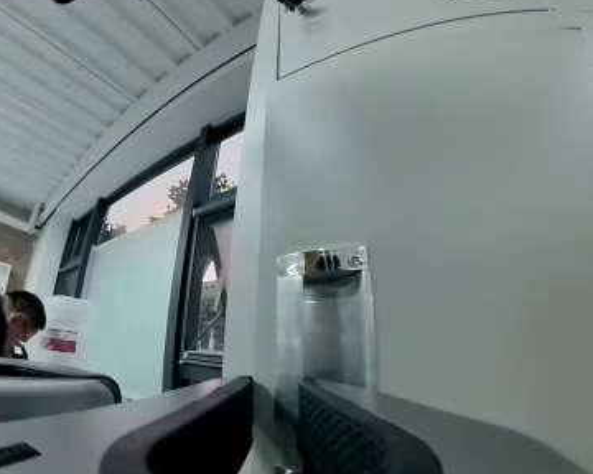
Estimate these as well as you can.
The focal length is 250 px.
The spot at 117,348 appears at a camera distance of 4.5 feet.
Checking the spot at 53,178 against the spot at 183,329, the farther from the camera turns out to be the spot at 53,178.
From the look of it, the spot at 78,201 is 7.5 feet from the camera.
The distance from the spot at 183,329 to the spot at 186,185 is 3.2 feet.
The spot at 186,185 sits 5.3 feet from the camera.
